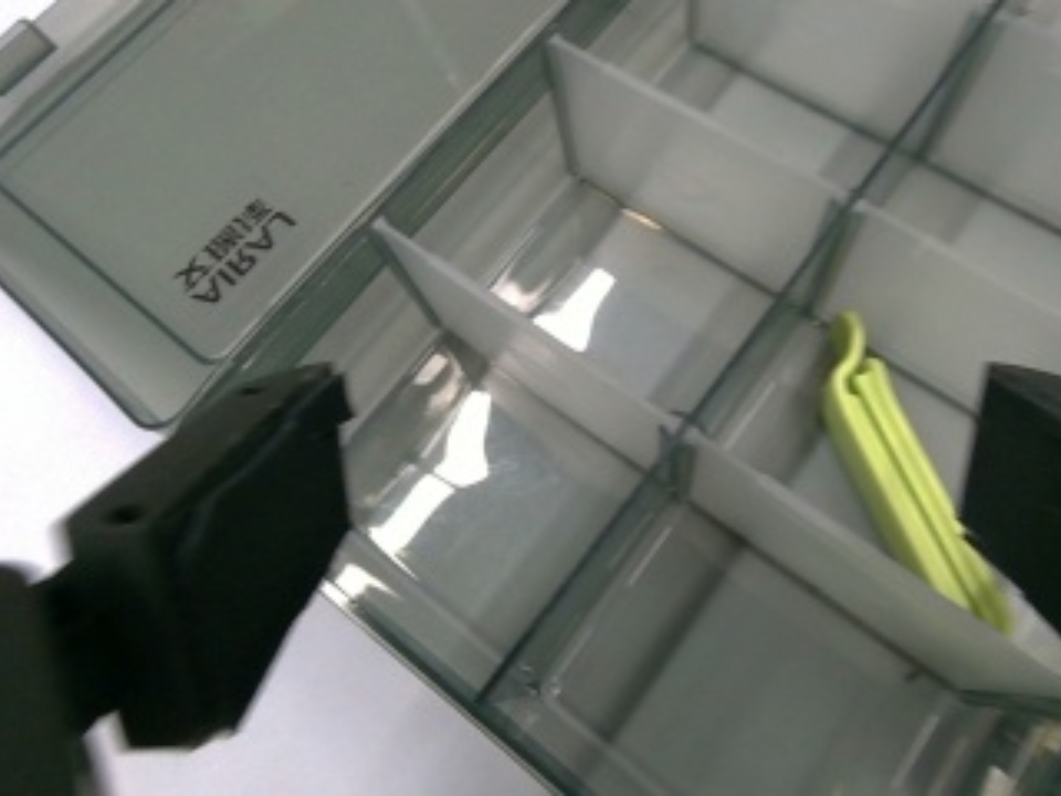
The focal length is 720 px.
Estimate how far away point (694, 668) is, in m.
0.132
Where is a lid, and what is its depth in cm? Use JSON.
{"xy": [164, 147], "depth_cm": 18.6}
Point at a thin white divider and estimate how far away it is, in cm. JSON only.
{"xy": [651, 147], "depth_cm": 14.0}
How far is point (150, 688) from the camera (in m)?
0.059
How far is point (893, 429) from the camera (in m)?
0.134
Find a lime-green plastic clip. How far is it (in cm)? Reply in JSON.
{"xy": [870, 432], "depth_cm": 13.4}
